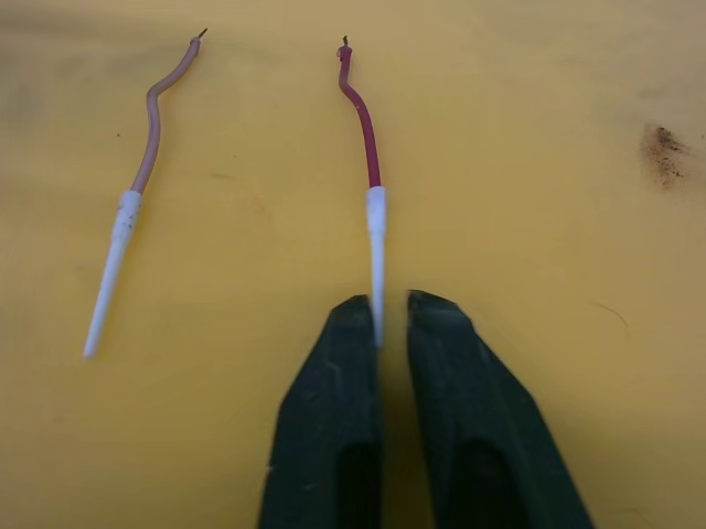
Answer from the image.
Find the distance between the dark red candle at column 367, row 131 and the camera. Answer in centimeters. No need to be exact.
Roughly 12 cm from the viewpoint.
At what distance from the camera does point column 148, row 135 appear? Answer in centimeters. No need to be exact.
I'd say 12 cm.
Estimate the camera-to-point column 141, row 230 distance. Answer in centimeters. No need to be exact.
It's about 11 cm away.
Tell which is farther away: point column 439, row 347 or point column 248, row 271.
Point column 248, row 271 is farther.
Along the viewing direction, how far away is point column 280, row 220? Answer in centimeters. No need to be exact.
I'd say 11 cm.
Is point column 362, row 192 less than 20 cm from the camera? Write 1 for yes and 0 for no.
1
